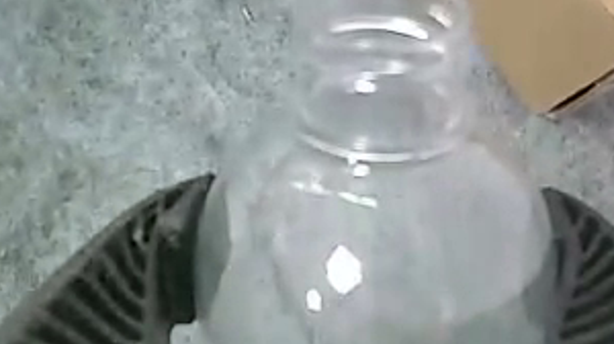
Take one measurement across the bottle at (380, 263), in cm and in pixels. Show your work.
Physical size ≈ 4.5 cm
Edge pixels: (197, 263), (551, 263)
Apparent size = 551 - 197 = 354 px
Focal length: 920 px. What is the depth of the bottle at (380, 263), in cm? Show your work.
Depth = focal length * physical size / apparent size = 920 * 4.5 / 354 = 11.7 cm
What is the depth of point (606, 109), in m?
0.231
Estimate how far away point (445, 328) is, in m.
0.113
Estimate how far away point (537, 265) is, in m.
0.117
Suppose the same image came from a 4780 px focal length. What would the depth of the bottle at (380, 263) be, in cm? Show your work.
Depth = focal length * physical size / apparent size = 4780 * 4.5 / 354 = 60.8 cm
